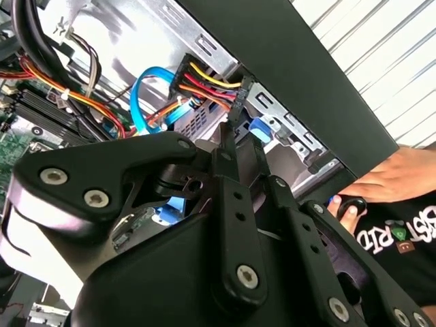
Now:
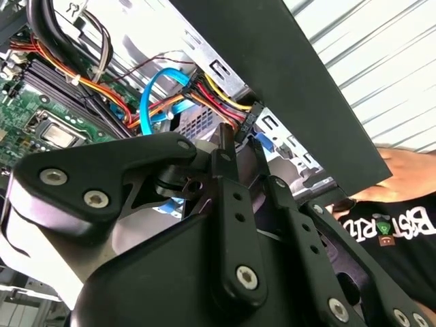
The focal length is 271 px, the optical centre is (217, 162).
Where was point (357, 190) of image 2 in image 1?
[366, 170]
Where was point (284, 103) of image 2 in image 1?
[275, 74]
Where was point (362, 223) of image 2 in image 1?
[376, 232]
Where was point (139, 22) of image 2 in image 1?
[126, 44]
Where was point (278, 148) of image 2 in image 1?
[277, 135]
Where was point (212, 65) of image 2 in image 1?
[197, 41]
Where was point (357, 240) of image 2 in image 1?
[375, 250]
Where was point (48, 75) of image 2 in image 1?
[40, 104]
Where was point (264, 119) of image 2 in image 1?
[258, 97]
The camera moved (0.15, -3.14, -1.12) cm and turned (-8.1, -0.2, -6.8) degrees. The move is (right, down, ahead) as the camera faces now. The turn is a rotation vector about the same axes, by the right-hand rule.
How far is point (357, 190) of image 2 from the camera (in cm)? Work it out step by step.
In image 1: (366, 170)
Lens distortion: small
Without the rotation = (366, 170) rotated by (8.1, 0.2, 6.8) degrees = (368, 149)
Shift in y = 149 - 190 = -41 px
Pixels from centre = 149 - 162 = -13 px
Depth = (focal length · move down - pixels from centre · move ahead) / shift = (271 · (-3.14) - (-13) · (-1.12)) / (-41) = (-850.94 - 14.56) / (-41) = -865.5 / (-41) = 21.1 cm
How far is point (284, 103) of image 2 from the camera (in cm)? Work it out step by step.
In image 1: (275, 74)
Lens distortion: small
Without the rotation = (275, 74) rotated by (8.1, 0.2, 6.8) degrees = (292, 38)
Shift in y = 38 - 103 = -65 px
Pixels from centre = 38 - 162 = -124 px
Depth = (focal length · move down - pixels from centre · move ahead) / shift = (271 · (-3.14) - (-124) · (-1.12)) / (-65) = (-850.94 - 138.88) / (-65) = -989.82 / (-65) = 15.2 cm
